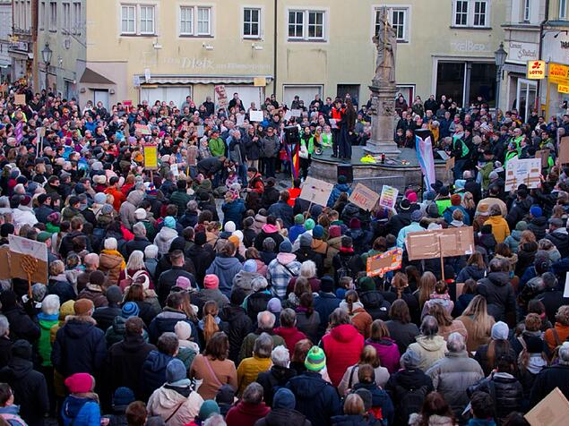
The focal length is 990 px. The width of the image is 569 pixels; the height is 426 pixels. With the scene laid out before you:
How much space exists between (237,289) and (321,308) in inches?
36.7

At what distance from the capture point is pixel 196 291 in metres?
10.7

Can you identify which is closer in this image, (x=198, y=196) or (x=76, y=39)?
(x=198, y=196)

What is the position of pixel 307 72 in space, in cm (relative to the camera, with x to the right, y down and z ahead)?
(98, -594, 4150)

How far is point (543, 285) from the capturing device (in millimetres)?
10806

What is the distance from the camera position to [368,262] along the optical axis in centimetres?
1142

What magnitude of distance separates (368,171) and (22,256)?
46.6 ft

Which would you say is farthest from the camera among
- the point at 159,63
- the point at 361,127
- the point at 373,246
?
the point at 159,63

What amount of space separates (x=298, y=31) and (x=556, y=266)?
99.8ft

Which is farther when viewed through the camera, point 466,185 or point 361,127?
point 361,127

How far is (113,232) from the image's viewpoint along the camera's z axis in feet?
44.0

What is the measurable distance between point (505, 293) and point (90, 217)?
6.41 m

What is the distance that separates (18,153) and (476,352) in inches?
532

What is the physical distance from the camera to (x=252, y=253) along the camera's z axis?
11.7 metres

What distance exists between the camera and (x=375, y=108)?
24323 mm

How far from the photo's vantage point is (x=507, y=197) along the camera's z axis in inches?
689

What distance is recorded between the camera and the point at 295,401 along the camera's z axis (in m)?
7.41

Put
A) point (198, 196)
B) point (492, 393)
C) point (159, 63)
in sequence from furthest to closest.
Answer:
point (159, 63) > point (198, 196) > point (492, 393)

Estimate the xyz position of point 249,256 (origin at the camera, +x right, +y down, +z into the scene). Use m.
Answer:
(-0.42, 0.52, 11.78)

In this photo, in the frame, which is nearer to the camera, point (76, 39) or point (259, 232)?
point (259, 232)

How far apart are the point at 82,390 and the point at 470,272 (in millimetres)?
5514

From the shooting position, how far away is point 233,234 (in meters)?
13.2

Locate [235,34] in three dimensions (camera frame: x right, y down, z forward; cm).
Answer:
(-201, -728, 4016)
